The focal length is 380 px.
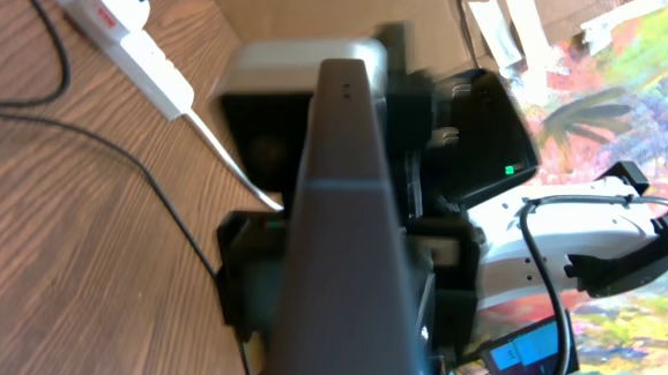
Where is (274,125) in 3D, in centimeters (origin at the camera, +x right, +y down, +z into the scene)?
(-1.7, -1.8, 11.0)

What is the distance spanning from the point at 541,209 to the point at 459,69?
643 millimetres

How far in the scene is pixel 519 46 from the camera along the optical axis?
83.4cm

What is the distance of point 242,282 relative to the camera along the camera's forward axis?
0.12 metres

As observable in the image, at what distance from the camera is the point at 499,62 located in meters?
0.85

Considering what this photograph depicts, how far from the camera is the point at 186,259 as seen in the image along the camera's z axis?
1.304 feet

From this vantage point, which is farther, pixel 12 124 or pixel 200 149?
pixel 200 149

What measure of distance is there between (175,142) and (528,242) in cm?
39.7

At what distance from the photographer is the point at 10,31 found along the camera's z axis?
31.4cm

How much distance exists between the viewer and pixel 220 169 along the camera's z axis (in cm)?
52.8

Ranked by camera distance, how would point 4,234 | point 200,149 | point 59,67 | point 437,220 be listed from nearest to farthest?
point 437,220
point 4,234
point 59,67
point 200,149

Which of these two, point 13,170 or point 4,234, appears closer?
point 4,234

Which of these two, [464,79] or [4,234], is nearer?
[464,79]

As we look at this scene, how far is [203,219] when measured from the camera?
17.71 inches

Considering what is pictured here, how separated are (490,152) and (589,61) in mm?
903

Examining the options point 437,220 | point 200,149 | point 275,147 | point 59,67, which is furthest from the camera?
point 200,149

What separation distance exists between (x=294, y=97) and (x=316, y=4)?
738mm

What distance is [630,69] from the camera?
34.79 inches

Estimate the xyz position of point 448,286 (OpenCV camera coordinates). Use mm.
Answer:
(46, 40, 150)

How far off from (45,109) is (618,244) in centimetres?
50.6

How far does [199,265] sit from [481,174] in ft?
1.07

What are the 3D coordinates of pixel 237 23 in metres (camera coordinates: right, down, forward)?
(-0.199, -0.339, 0.781)

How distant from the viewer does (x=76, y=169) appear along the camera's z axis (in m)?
0.32
